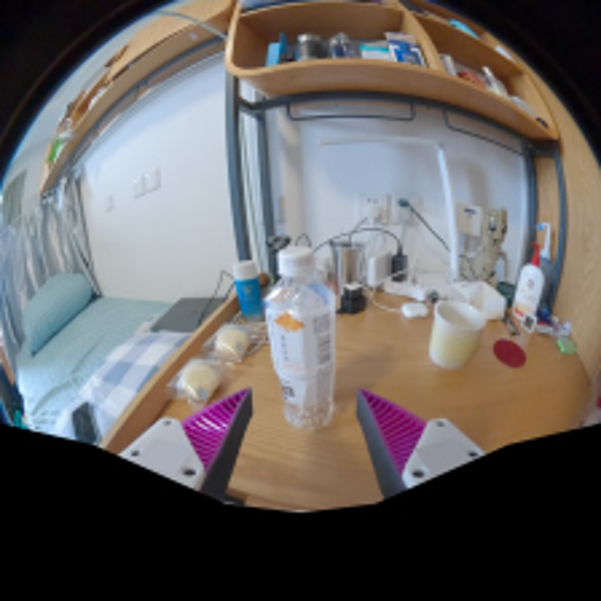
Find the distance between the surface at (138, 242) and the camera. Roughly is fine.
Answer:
Somewhere near 86 cm.
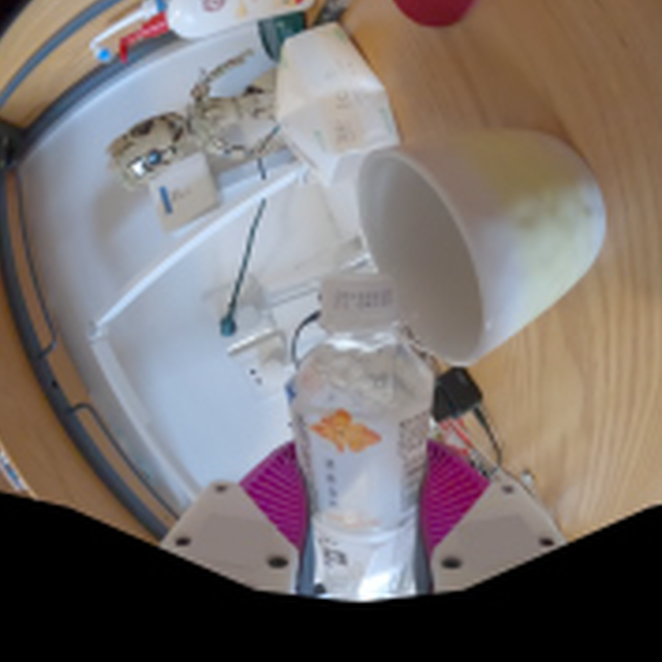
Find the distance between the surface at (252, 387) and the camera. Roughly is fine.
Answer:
Somewhere near 48 cm.
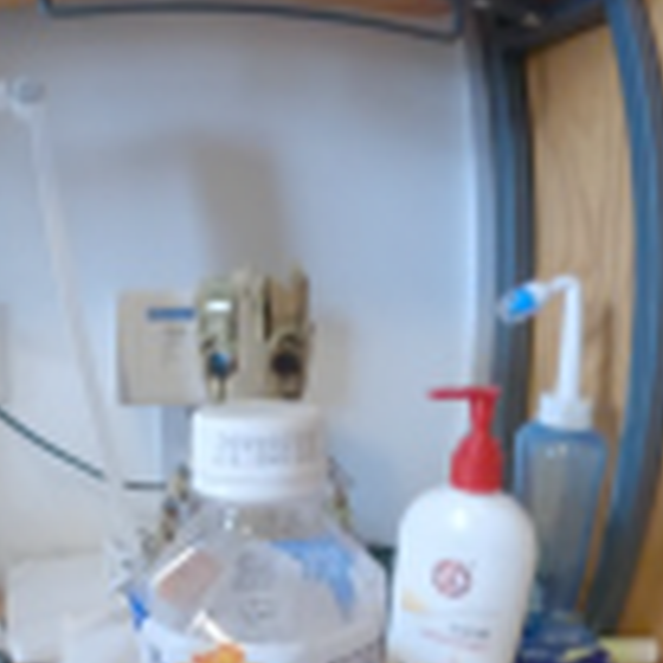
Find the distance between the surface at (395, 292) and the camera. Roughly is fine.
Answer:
Somewhere near 50 cm.
